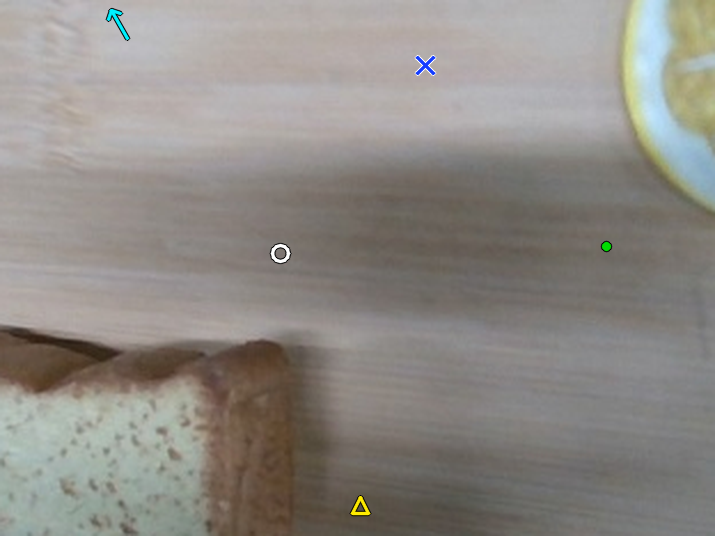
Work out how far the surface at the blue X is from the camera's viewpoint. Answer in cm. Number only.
16.0
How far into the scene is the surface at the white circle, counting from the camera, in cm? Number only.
17.2
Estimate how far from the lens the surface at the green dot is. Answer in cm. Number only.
15.8
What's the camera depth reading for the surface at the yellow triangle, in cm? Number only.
17.8
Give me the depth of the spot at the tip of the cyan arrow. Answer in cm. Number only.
17.2
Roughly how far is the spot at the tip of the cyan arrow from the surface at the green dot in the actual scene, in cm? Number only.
10.3
